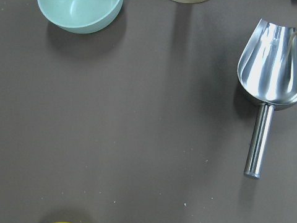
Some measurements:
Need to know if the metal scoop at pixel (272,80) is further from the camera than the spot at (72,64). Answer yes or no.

no

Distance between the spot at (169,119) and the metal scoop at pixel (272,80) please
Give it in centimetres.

around 15.2 cm

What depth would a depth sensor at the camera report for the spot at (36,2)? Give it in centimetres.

around 50.5 cm

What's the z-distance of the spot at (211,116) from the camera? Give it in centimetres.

around 41.0 cm

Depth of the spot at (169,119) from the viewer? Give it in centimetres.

around 41.8 cm

